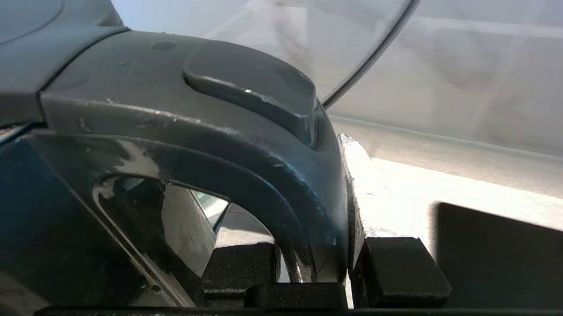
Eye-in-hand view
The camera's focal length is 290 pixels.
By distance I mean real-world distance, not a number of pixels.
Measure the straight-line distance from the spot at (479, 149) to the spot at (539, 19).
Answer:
14.6 cm
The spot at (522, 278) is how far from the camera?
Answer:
25.8 cm
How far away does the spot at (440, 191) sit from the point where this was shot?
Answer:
33.5 cm
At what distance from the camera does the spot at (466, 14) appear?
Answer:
26.9 cm
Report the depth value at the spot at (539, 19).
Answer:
25.2 cm
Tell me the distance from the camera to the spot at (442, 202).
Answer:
32.4 cm
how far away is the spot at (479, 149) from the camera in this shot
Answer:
34.5 cm
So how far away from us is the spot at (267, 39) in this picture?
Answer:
36.4 cm
